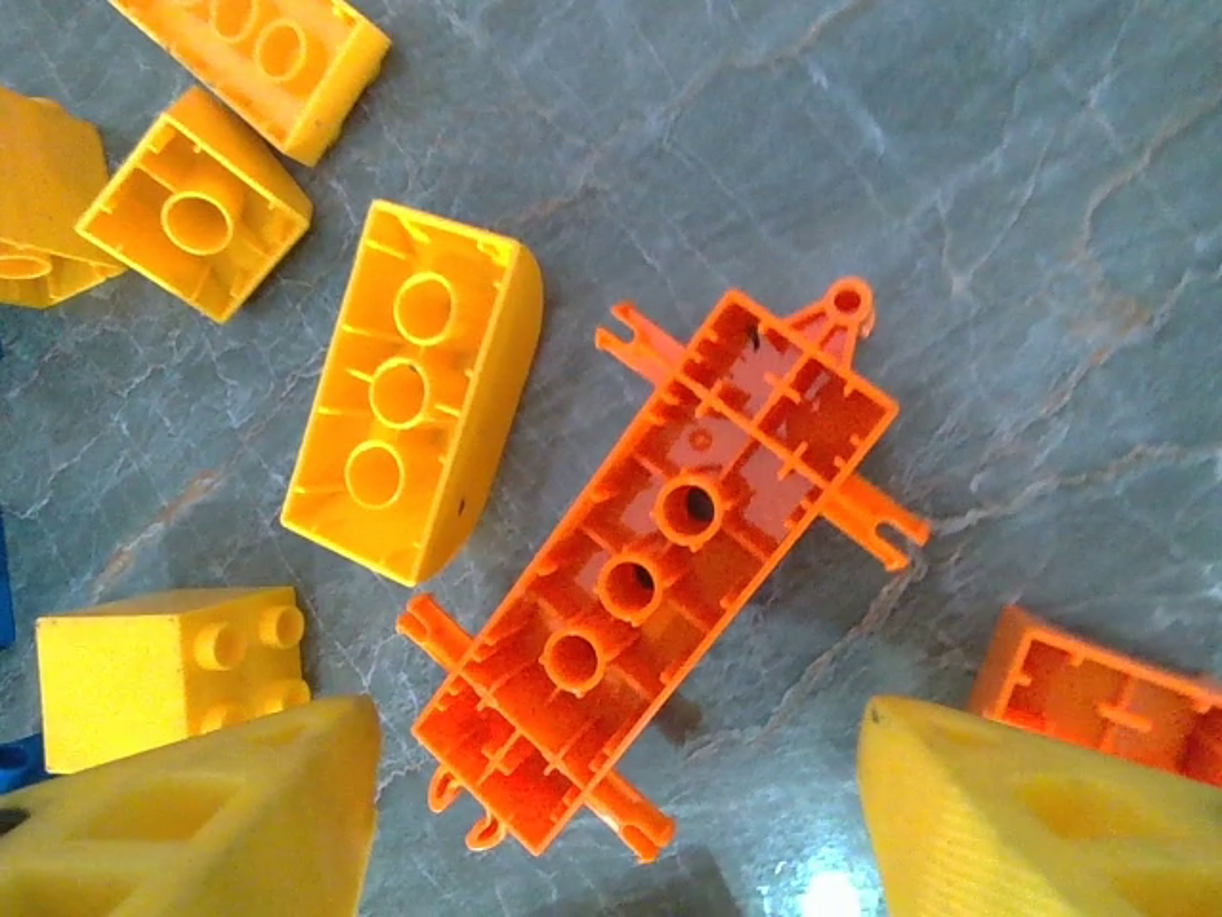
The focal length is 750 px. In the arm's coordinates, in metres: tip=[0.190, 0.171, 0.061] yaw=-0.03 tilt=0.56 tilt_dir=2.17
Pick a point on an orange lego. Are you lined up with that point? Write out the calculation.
Orange lego: at (659, 574)
Going straight down, the gripper lands at: (682, 668)
Gap right in the picture ~ -0.002 m
Gap up in the picture ~ 0.015 m
Picture right, in the arm's axes = (cos(yaw), sin(yaw)) = (cos(-0.03), sin(-0.03)) = (1.000, -0.030)
Picture up, in the arm's axes = (-sin(yaw), cos(yaw)) = (0.030, 1.000)
Move = gap right * picture right + gap up * picture up = -0.002 * (1.000, -0.030) + 0.015 * (0.030, 1.000) = (-0.002, 0.015) m
Goal = tip + move = (0.190, 0.171) + (-0.002, 0.015) = (0.188, 0.186) m
Length of the move = sqrt((-0.002)**2 + 0.015**2) = 0.015 m
Lined up (within 0.02 m)? 0.015 < 0.02, so yes
